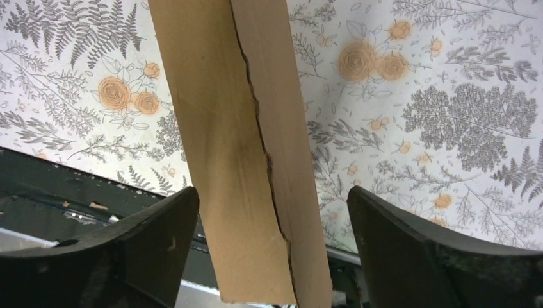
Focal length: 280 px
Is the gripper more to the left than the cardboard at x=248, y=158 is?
no
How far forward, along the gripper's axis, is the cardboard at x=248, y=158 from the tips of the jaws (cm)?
1.5
